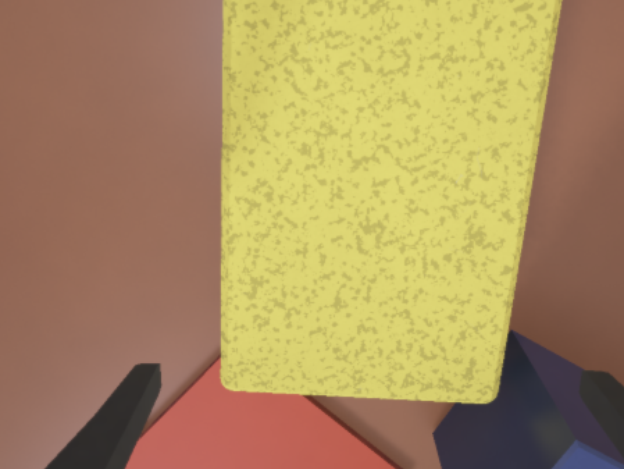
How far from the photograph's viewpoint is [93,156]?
0.506ft

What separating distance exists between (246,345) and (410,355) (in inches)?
1.49

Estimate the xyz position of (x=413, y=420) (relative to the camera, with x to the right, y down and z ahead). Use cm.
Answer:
(2.9, 5.4, 18.0)

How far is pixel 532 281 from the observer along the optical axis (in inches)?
6.47

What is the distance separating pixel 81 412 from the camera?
0.594ft

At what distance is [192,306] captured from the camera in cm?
16.9

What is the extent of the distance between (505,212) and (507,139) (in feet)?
0.05

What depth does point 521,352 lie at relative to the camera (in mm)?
158

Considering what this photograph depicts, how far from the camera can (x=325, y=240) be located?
0.13 m

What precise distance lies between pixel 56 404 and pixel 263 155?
106 millimetres

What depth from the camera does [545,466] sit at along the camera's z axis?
0.429ft

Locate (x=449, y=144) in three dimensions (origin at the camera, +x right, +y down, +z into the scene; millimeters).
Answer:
(28, -19, 125)

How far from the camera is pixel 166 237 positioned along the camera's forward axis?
0.16m
